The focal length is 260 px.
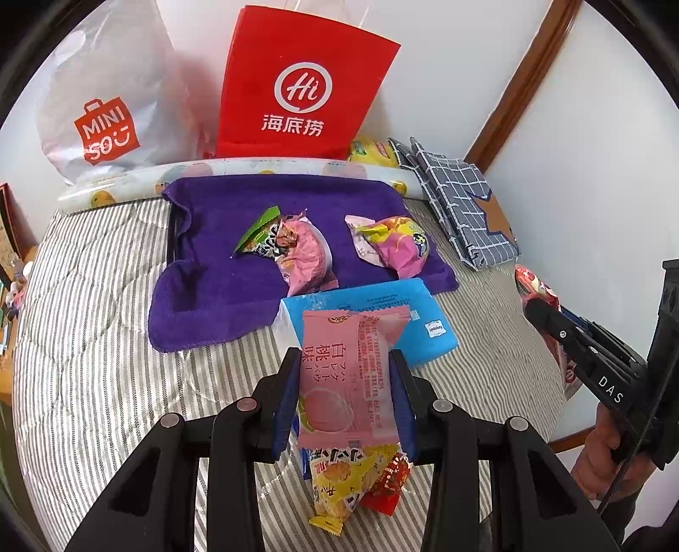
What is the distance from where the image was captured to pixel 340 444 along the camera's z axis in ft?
0.330

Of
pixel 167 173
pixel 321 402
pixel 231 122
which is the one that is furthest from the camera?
pixel 231 122

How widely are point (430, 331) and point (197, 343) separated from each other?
0.212 metres

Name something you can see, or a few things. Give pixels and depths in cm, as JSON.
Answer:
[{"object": "pink peach-flavour snack packet", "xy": [348, 378], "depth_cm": 10.3}, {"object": "yellow snack packet", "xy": [340, 483], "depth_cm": 13.1}, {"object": "blue tissue pack", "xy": [417, 327], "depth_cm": 22.9}, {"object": "purple towel", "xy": [238, 293], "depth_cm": 24.8}, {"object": "rolled mat", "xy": [239, 166], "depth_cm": 30.8}]

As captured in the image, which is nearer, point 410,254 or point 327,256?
point 327,256

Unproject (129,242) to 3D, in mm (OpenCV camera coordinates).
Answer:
(-260, -57, 232)

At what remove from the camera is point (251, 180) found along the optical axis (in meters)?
0.319

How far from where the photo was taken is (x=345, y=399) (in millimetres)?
101

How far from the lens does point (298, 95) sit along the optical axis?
29.6 centimetres

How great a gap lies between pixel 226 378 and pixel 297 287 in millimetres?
103

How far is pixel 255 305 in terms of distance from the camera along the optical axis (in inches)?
8.34

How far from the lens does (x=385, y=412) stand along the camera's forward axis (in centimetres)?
10.0

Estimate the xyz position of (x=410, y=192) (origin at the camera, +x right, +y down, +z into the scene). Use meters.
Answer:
(0.128, -0.188, 0.474)

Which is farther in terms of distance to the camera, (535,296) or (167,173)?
(167,173)

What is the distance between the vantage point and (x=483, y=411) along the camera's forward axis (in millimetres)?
266

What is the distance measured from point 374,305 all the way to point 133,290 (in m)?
0.247

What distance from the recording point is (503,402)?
0.283 metres

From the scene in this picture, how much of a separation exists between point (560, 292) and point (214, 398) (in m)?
0.753
